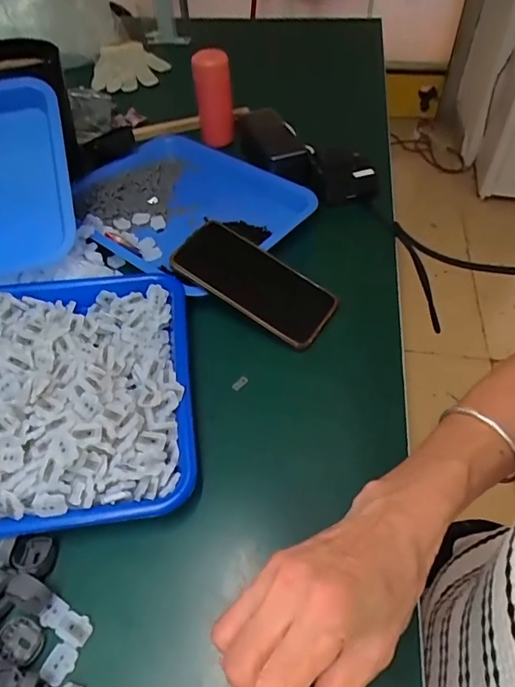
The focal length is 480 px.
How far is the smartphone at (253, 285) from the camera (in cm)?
48.6
